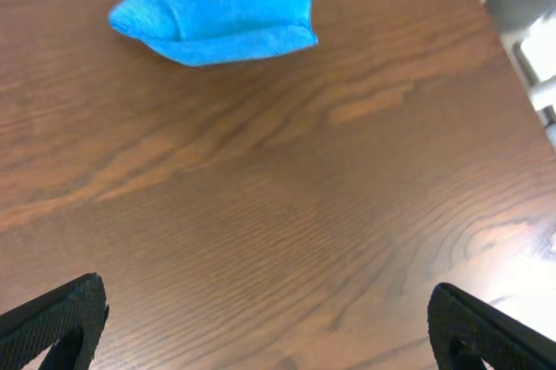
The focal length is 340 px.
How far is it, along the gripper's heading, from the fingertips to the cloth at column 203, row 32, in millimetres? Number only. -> 268
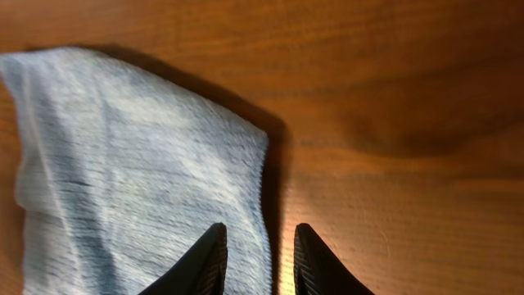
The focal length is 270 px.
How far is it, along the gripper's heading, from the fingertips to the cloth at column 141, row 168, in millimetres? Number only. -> 108
